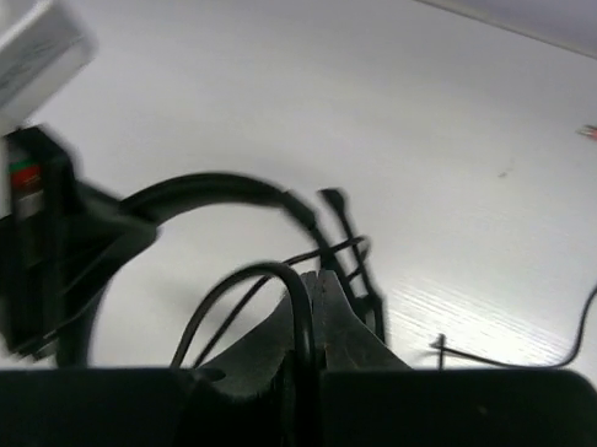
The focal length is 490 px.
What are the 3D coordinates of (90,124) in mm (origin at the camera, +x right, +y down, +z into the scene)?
(-227, -108, 546)

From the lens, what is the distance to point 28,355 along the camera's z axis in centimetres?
21.0

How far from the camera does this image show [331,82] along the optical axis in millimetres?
543

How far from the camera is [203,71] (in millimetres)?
561

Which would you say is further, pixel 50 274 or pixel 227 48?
pixel 227 48

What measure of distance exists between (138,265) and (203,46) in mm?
270

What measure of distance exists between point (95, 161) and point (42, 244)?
370mm

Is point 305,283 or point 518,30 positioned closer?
point 305,283

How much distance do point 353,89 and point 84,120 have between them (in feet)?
0.978

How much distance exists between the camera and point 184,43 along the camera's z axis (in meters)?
0.579

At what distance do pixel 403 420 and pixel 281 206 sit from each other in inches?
9.19

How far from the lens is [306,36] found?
1.872 feet

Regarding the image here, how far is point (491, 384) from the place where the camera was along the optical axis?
0.105 ft

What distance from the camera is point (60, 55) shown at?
0.491 ft

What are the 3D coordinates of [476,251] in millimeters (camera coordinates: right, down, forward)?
(172, 27, 459)

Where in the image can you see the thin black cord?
(247, 270)

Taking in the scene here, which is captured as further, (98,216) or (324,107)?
(324,107)

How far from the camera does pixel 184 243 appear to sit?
48.5cm
